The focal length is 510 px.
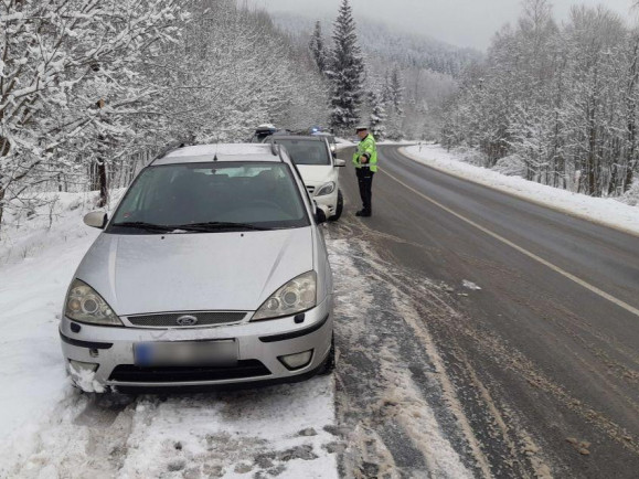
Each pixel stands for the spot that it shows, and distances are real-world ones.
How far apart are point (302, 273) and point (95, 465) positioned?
1.63 metres

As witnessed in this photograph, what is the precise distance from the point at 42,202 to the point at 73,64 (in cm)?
237

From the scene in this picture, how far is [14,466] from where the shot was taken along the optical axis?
2.63 metres

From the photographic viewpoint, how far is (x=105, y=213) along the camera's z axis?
4.45 m

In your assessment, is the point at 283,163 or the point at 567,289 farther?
the point at 567,289

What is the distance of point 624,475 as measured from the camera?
2.87 metres

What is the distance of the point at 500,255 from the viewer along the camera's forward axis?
7.76 m

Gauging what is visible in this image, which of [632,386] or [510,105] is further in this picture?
[510,105]

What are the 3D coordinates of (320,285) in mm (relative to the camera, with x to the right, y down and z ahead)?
(4, 303, 3373)

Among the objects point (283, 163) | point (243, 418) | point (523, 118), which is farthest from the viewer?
point (523, 118)

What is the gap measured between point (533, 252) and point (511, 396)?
4945mm

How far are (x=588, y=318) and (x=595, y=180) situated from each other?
24983 millimetres

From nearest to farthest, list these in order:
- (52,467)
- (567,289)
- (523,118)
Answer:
(52,467) < (567,289) < (523,118)

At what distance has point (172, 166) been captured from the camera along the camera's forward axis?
4740 mm

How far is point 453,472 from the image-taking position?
277 centimetres

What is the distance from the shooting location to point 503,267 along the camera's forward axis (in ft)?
23.2

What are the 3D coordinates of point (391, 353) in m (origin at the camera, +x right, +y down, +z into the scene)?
(0.58, 0.93, 4.21)

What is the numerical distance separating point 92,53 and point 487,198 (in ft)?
37.4

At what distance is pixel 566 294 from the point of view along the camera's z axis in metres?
6.01

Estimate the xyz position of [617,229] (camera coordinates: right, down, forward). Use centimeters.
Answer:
(599, -21, 1063)

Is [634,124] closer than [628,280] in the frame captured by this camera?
No

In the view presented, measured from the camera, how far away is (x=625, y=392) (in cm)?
377

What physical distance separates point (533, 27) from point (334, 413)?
4814 cm
